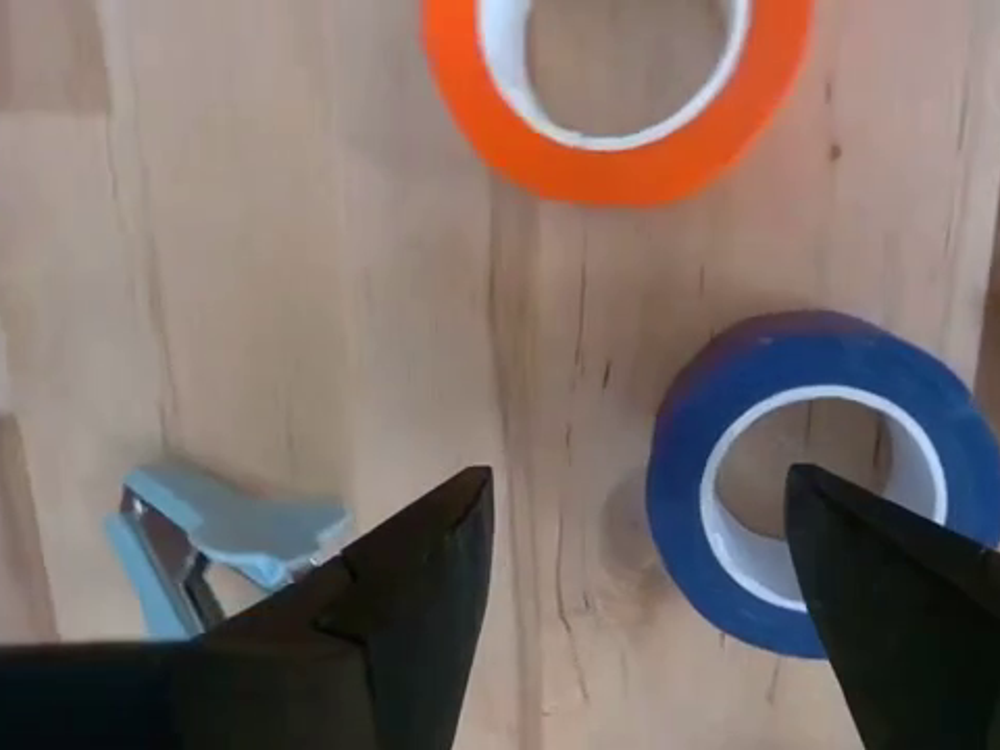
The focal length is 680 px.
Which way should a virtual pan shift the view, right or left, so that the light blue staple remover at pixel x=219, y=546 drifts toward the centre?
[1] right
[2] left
2
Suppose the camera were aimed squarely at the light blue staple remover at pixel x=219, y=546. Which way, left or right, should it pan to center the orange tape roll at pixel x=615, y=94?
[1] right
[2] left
1
